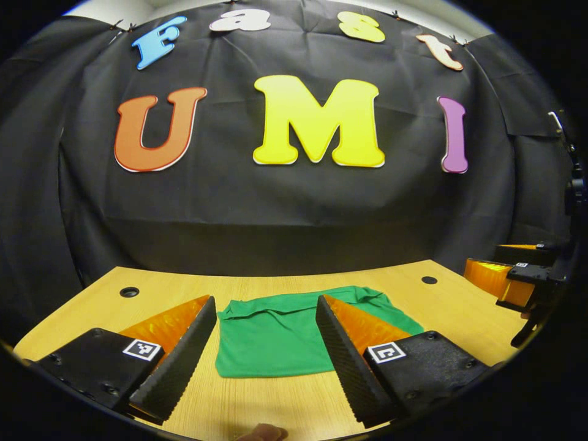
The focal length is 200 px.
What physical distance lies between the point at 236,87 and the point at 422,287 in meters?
0.85

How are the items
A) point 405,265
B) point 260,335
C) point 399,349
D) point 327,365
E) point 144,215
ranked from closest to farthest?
1. point 399,349
2. point 327,365
3. point 260,335
4. point 144,215
5. point 405,265

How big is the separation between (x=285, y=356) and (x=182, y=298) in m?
0.30

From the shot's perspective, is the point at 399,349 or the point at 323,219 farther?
the point at 323,219

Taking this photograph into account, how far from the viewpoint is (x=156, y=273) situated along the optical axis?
0.48 m

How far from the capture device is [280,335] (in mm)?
331

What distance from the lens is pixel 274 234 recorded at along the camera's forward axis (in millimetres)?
508

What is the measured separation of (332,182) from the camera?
503 millimetres

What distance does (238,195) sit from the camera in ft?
1.52

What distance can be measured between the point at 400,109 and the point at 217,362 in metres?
0.90

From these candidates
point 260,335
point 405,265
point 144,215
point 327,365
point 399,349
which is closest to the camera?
point 399,349

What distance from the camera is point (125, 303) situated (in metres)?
0.32

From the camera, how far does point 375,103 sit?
47.4 centimetres

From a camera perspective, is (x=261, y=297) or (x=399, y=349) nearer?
(x=399, y=349)

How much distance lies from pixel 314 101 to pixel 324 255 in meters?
0.50

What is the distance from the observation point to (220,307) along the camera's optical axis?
0.40m

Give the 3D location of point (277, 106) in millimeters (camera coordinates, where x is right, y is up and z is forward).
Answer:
(-35, 341, 437)

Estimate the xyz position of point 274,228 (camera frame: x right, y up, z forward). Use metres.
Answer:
(-0.051, -0.022, 0.504)

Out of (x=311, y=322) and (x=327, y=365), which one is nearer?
(x=327, y=365)

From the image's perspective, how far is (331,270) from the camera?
568 mm

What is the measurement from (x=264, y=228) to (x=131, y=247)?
16.70 inches

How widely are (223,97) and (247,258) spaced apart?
0.52 metres

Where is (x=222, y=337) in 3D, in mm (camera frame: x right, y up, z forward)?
(-135, -263, 305)
